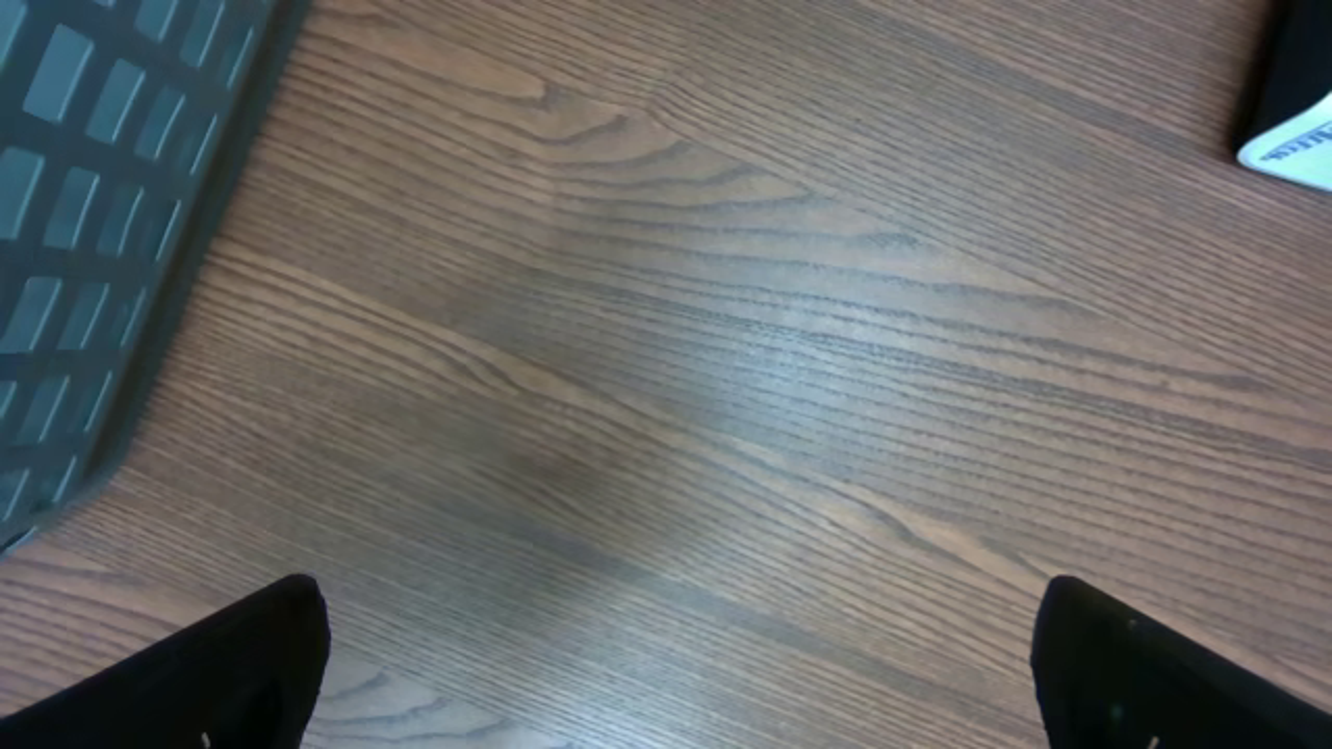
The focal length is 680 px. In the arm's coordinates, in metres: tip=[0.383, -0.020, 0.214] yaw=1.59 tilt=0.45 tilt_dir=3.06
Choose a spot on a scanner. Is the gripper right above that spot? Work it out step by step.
Scanner: at (1289, 127)
Spot straight below the gripper: (642, 446)
Error right in the picture: about 0.273 m
Error up in the picture: about 0.141 m
Picture right, in the arm's axes = (cos(yaw), sin(yaw)) = (cos(1.59), sin(1.59)) = (-0.019, 1.000)
Picture up, in the arm's axes = (-sin(yaw), cos(yaw)) = (-1.000, -0.019)
Move = error right * picture right + error up * picture up = 0.273 * (-0.019, 1.000) + 0.141 * (-1.000, -0.019) = (-0.146, 0.270) m
Goal = tip + move = (0.383, -0.020) + (-0.146, 0.270) = (0.237, 0.250) m
Distance to move = sqrt((-0.146)^2 + 0.270^2) = 0.307 m
Lined up (within 0.02 m)? 0.307 >= 0.02, so no
